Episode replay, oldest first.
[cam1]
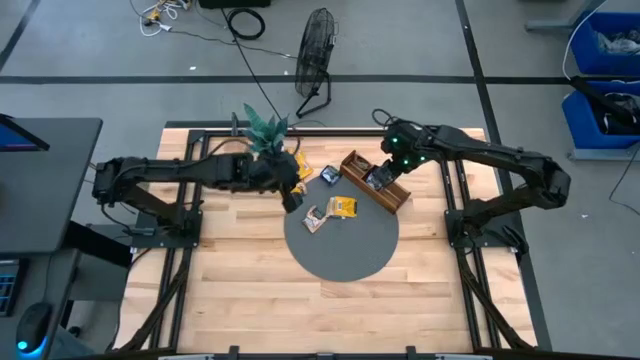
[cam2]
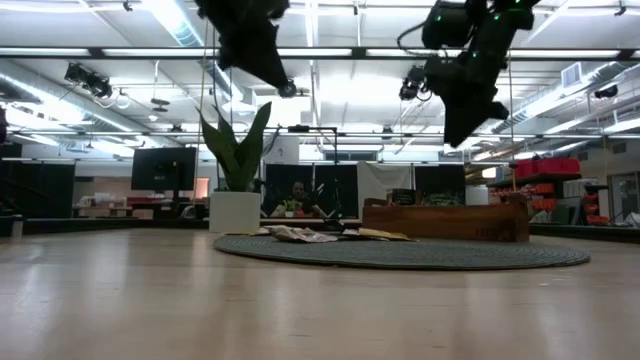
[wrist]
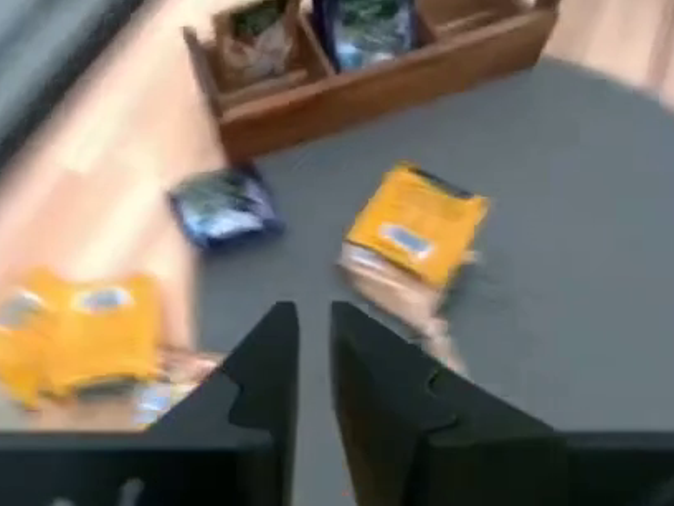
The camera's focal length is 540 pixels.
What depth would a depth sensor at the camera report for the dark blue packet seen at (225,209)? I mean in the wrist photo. It's 0.345 metres away.
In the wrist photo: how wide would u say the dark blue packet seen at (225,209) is Approximately 0.065 metres.
